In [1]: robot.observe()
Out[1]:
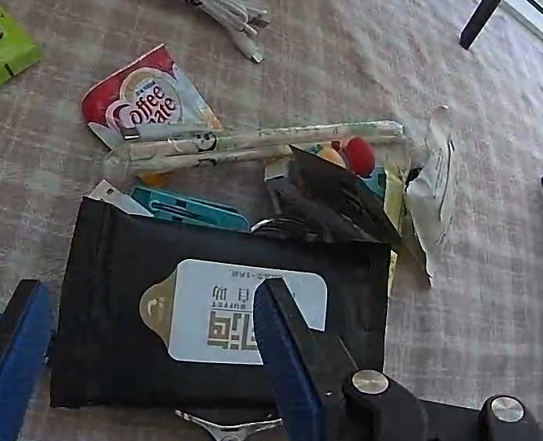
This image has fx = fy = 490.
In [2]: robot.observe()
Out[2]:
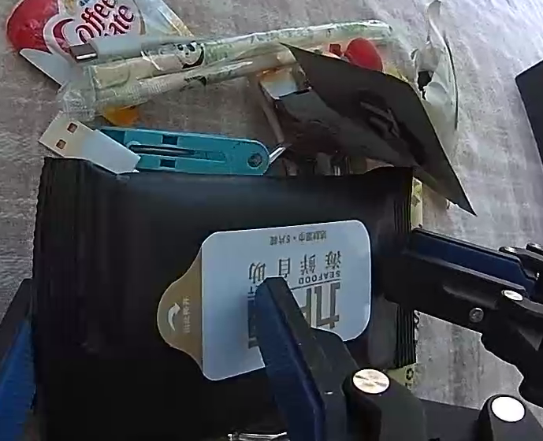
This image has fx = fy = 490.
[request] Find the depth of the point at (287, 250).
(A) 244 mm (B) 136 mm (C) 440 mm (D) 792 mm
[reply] (B)
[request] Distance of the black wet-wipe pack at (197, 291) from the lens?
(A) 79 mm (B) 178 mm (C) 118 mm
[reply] (C)
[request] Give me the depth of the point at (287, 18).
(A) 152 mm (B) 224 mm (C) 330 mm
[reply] (B)
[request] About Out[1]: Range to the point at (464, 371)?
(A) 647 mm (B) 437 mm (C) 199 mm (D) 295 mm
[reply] (D)
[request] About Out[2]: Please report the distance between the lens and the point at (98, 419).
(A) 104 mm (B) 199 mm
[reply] (A)
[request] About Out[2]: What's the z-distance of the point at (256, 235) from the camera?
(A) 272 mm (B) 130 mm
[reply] (B)
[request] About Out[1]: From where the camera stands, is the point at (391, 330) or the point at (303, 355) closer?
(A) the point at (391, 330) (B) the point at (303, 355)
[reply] (B)
